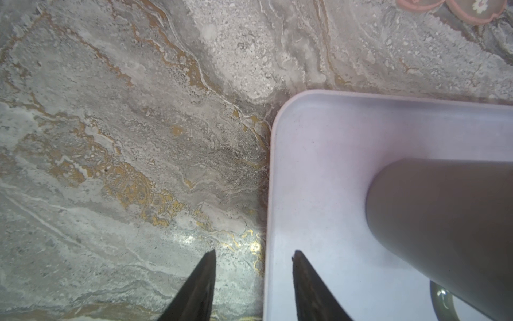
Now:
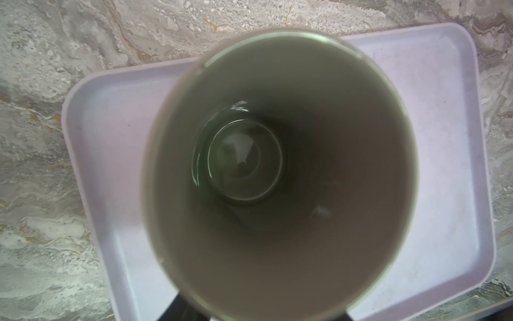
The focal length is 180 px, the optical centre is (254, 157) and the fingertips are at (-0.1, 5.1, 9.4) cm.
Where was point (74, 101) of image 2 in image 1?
[285, 110]
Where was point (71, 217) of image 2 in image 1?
[238, 213]
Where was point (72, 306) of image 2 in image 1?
[214, 299]
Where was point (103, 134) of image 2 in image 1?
[289, 144]
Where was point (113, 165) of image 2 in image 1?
[289, 175]
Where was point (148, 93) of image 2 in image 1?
[337, 116]
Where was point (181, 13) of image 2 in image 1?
[381, 49]
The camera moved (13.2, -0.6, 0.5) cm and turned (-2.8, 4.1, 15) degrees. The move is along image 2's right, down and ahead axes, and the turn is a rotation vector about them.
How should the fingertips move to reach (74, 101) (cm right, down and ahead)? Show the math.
Match in image 1: (285, 110)
Lens distortion: small
Corrected for the turn = (285, 110) rotated by (2.8, -4.1, -15) degrees = (258, 96)
Parallax in x = 258 − 74 = 184 px
Pixels from centre = 258 − 254 = 4 px
Depth = (focal length × move right − pixels from centre × move ahead) ÷ parallax = (180 × 13.2 − 4 × 0.5) ÷ 184 = (2376 − 2) ÷ 184 = 2374 ÷ 184 = 12.9 cm
Right of the camera ≈ -12.9 cm
Down from the camera ≈ -3.7 cm
From the fingertips = (right, down, depth) − fingertips = (-12.9, -3.7, 12.9) − (-0.1, 5.1, 9.4) = (-12.8, -8.8, 3.5) cm
Between the fingers? no
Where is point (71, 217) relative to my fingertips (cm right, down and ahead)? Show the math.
Match in image 1: (238, 213)
Lens distortion: small
Corrected for the turn = (238, 213) rotated by (2.8, -4.1, -15) degrees = (239, 208)
Parallax in x = 239 − 71 = 168 px
Pixels from centre = 239 − 254 = -15 px
Depth = (focal length × move right − pixels from centre × move ahead) ÷ parallax = (180 × 13.2 − (-15) × 0.5) ÷ 168 = (2376 − (-7.5)) ÷ 168 = 2383.5 ÷ 168 = 14.2 cm
Right of the camera ≈ -14.5 cm
Down from the camera ≈ 4.4 cm
From the fingertips = (right, down, depth) − fingertips = (-14.5, 4.4, 14.2) − (-0.1, 5.1, 9.4) = (-14.4, -0.7, 4.8) cm
Between the fingers? no
